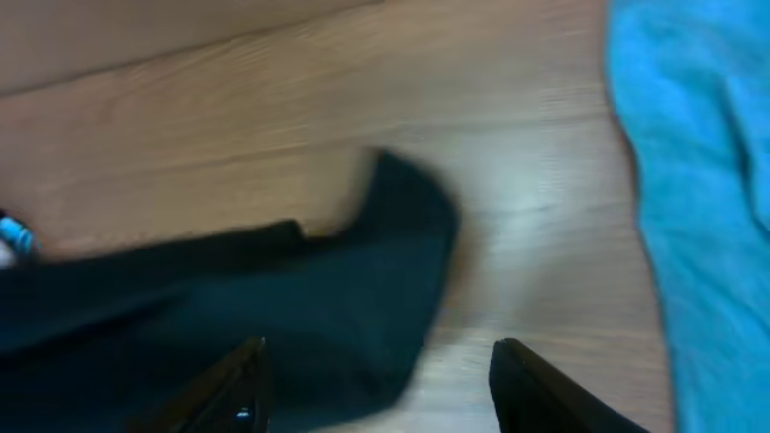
For the part of the cloth at 688,46 to be deleted by the crop, which half of the frame should be trimmed off, right or left?
Answer:
right
Which side of the image, left or right, is farther from the cloth at 688,46?
Answer:
left
